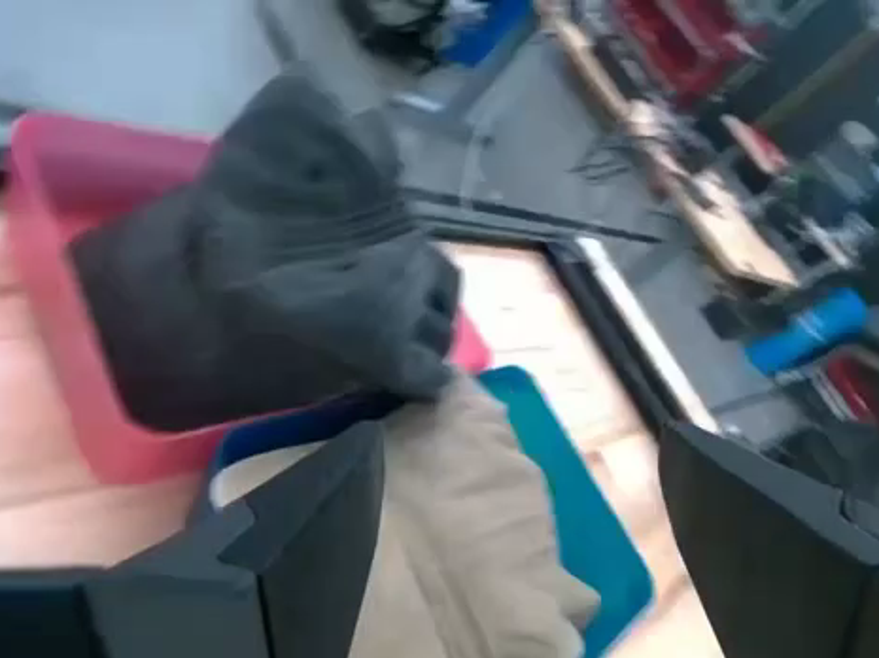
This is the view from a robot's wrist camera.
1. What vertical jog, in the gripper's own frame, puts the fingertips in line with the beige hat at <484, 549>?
Down 11 cm.
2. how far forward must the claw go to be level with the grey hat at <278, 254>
~20 cm.
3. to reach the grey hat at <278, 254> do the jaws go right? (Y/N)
N.
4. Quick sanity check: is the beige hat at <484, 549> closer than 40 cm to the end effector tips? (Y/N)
Y.
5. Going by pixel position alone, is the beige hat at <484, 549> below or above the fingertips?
Below.
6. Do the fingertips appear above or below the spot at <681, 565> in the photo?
Above.
